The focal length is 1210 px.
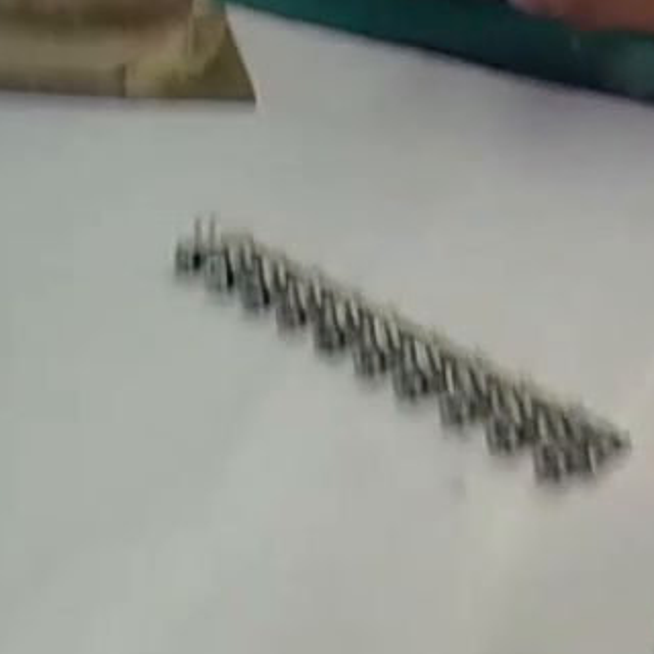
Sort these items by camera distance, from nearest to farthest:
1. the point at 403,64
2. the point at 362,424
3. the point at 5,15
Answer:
the point at 362,424, the point at 5,15, the point at 403,64

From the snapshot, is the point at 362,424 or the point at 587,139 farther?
the point at 587,139

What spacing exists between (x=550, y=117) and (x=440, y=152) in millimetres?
42

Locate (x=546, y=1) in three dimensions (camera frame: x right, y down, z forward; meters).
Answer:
(0.071, -0.106, 0.392)

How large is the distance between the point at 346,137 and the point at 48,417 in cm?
13.3

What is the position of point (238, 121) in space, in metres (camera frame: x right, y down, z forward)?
(-0.028, -0.064, 0.372)

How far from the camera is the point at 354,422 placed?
249 millimetres

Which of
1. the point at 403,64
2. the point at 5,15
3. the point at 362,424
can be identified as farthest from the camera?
the point at 403,64

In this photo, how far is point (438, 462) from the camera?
0.24 meters

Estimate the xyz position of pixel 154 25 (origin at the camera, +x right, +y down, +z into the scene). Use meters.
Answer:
(-0.053, -0.092, 0.363)

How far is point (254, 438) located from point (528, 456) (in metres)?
0.06

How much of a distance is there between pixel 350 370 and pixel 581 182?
0.15 m

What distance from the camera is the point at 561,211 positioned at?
1.206ft

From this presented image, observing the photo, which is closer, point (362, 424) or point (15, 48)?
point (362, 424)

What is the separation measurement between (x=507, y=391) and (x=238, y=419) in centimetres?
5.9

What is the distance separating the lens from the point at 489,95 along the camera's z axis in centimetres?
40.3

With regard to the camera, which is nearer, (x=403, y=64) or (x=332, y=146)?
(x=332, y=146)

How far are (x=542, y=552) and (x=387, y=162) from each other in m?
0.17

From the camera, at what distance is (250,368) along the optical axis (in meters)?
0.26

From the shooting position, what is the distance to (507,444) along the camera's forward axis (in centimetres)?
23.4

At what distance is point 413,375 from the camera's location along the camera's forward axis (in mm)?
248

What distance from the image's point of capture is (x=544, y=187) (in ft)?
1.22

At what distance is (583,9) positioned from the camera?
0.39 metres
